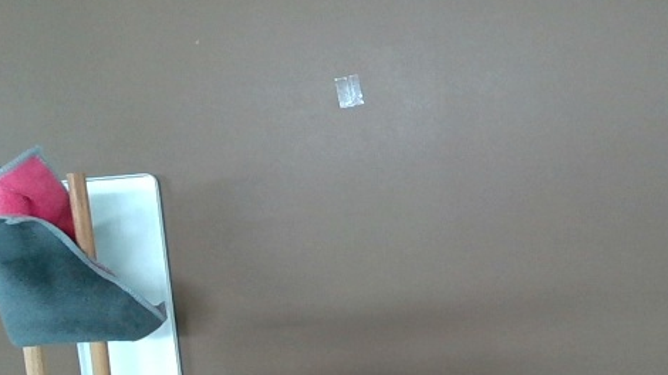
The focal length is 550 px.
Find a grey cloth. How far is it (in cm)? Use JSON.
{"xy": [56, 297], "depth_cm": 44.6}
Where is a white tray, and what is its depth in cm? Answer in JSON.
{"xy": [125, 210], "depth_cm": 57.5}
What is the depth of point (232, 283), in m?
0.585
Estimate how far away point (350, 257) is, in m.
0.580
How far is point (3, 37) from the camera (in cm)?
56.5
